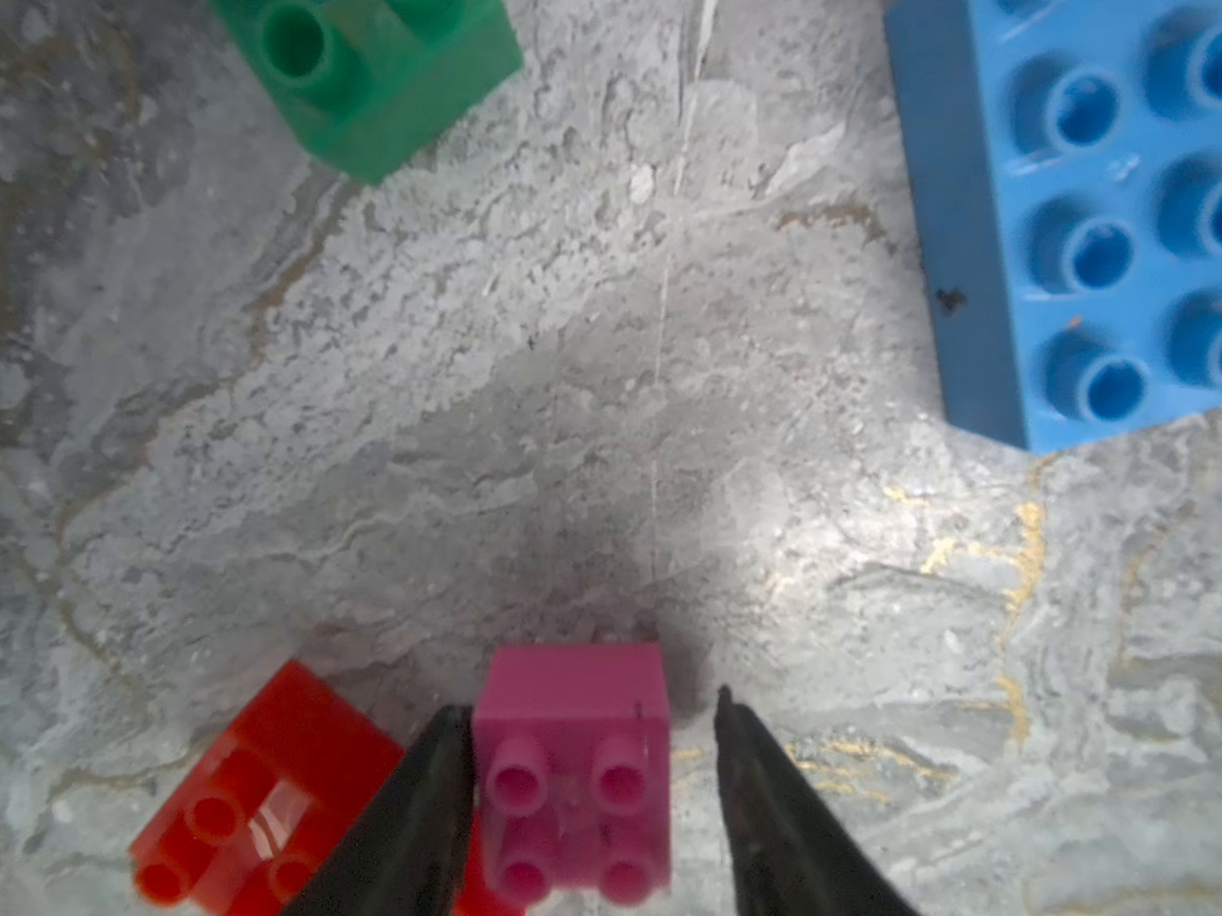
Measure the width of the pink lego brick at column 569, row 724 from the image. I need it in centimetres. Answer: 3.0 centimetres.
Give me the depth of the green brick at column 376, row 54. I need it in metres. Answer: 0.068 metres.
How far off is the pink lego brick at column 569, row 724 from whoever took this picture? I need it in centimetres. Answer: 8.3 centimetres.
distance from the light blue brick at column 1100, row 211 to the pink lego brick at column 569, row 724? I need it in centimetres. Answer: 9.9 centimetres.
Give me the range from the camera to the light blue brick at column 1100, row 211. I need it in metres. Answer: 0.070 metres.
